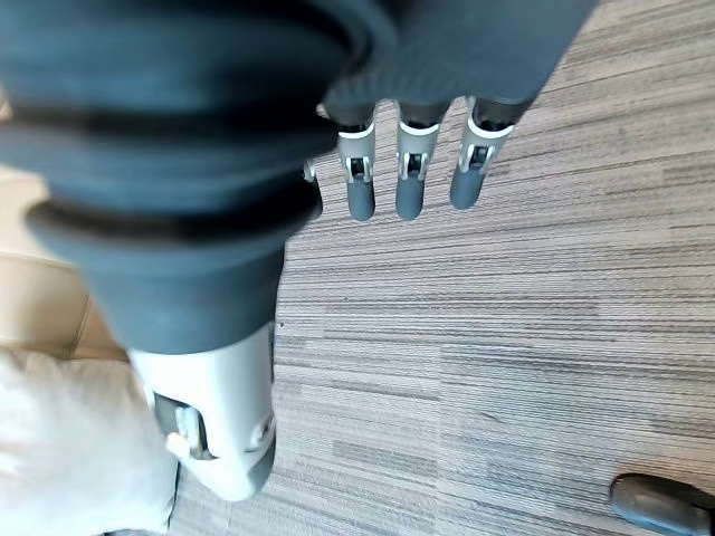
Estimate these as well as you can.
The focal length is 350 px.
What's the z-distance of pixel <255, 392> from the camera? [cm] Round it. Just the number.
9
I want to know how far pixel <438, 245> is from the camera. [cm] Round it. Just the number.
69
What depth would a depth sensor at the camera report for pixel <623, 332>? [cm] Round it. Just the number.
52
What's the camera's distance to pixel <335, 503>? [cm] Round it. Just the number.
65
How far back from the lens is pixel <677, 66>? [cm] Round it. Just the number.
56
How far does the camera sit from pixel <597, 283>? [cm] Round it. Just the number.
55
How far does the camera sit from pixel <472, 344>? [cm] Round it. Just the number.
61
